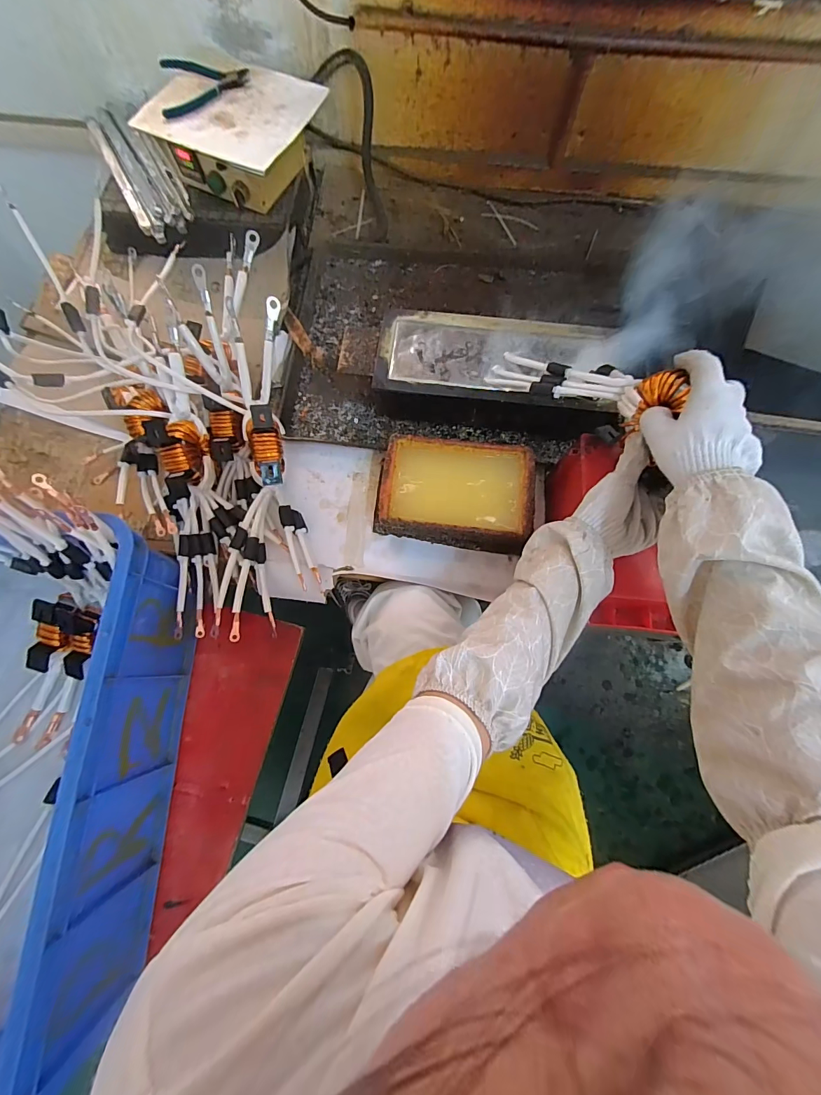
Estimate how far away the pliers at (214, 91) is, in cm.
63.0
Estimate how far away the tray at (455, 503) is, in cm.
56.1
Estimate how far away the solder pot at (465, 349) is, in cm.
60.0
